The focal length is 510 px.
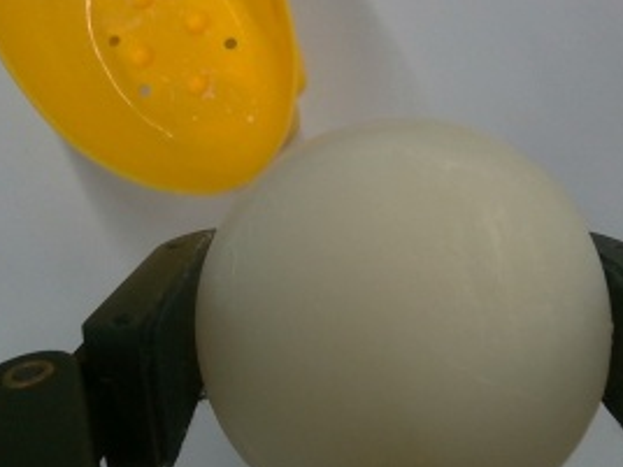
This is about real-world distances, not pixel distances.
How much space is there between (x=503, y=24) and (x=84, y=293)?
0.598 ft

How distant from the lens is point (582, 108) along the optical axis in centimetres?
17.6

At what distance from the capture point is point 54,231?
0.629 ft

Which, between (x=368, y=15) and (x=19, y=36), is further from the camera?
(x=368, y=15)

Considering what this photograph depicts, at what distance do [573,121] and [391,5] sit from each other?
80mm

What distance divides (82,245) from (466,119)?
147 millimetres

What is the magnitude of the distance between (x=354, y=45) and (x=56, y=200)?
0.125 meters

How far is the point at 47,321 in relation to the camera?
0.187 m

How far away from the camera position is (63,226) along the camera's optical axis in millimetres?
191

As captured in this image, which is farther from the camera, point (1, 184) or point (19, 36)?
point (1, 184)

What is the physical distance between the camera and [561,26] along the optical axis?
18.1cm

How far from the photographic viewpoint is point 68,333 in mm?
186

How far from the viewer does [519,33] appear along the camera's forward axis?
7.17 inches

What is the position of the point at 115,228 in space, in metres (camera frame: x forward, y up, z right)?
(0.189, 0.002, -0.071)

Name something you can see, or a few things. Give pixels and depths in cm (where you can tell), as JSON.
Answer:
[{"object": "ball", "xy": [403, 317]}, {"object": "bowl", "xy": [138, 63], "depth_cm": 16.4}]

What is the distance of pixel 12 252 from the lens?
0.631ft

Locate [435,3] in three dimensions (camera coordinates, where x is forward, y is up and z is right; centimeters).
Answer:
(18.7, 8.7, 4.7)
